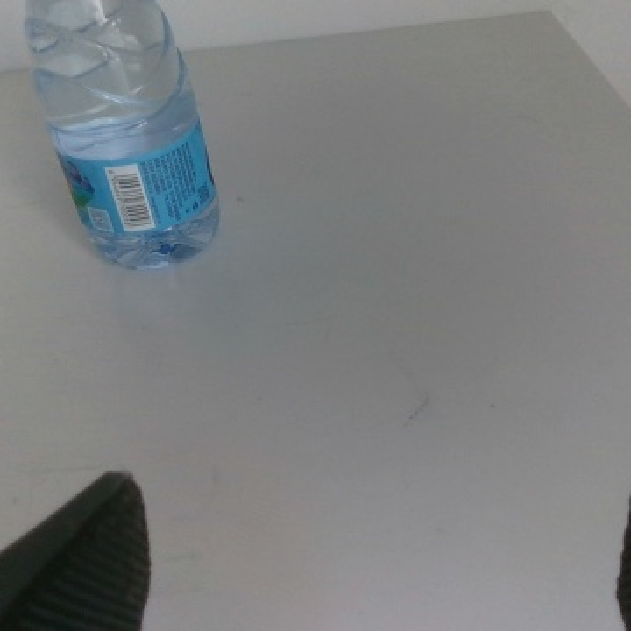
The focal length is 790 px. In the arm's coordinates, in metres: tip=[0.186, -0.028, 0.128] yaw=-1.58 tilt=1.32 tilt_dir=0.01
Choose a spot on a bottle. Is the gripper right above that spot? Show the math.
Bottle: at (127, 149)
Going straight down, the gripper lands: below the picture
Gap right in the picture ≈ -0.103 m
Gap up in the picture ≈ 0.242 m
Picture right, in the arm's axes = (cos(yaw), sin(yaw)) = (cos(-1.58), sin(-1.58)) = (-0.009, -1.000)
Picture up, in the arm's axes = (-sin(yaw), cos(yaw)) = (1.000, -0.009)
Move = gap right × picture right + gap up × picture up = -0.103 × (-0.009, -1.000) + 0.242 × (1.000, -0.009) = (0.243, 0.101) m
New position = tip + move = (0.186, -0.028) + (0.243, 0.101) = (0.429, 0.073) m
Length of the move = √(0.243² + 0.101²) = 0.263 m
Lined up (within 0.02 m)? 0.263 ≥ 0.02, so no
